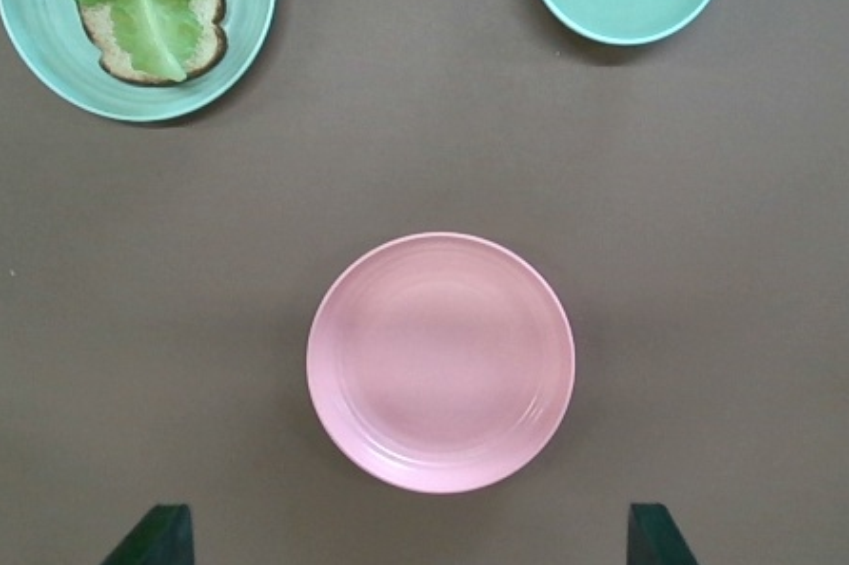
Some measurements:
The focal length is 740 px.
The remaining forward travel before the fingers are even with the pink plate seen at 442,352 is 39.6 centimetres.
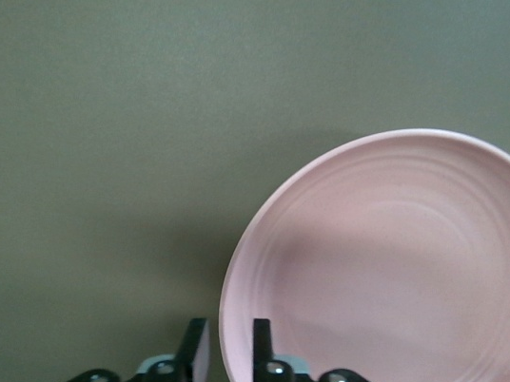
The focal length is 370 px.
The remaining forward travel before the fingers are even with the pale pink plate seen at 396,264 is 5.5 centimetres.
